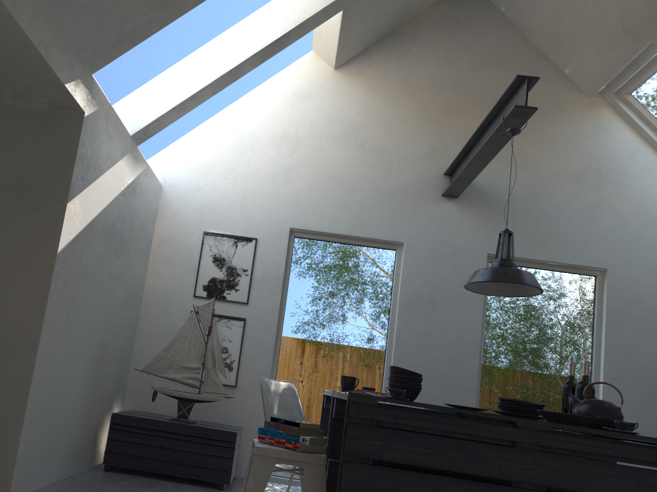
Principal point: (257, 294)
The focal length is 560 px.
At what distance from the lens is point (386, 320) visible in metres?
4.77

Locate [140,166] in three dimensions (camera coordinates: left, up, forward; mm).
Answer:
(897, 974, 4301)

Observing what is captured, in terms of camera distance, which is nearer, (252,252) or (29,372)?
(29,372)

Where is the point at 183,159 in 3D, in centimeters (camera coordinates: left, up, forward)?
(66, 119, 500)

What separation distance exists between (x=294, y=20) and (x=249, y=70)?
1.53 ft

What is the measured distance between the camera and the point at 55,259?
119 inches

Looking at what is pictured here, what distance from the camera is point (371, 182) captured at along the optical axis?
4878 mm

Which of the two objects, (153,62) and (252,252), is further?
(153,62)

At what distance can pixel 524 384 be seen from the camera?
4615 mm

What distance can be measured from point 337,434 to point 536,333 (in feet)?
8.34

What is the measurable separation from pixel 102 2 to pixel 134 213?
1.73m

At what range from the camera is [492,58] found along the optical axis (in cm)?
501

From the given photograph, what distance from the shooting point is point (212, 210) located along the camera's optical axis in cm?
491

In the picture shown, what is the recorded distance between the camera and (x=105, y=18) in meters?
2.90

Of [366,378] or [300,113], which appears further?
[300,113]

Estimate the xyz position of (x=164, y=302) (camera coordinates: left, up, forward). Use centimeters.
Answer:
(81, -7, 479)

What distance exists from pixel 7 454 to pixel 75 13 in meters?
2.24

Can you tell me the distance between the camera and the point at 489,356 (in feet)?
15.3

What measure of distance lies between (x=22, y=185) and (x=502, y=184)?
3.82m

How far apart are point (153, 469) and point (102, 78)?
34.2ft

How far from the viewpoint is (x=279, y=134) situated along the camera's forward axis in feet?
16.4

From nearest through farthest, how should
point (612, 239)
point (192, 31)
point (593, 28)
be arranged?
point (593, 28) < point (612, 239) < point (192, 31)

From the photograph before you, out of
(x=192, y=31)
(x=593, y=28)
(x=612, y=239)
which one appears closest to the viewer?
(x=593, y=28)
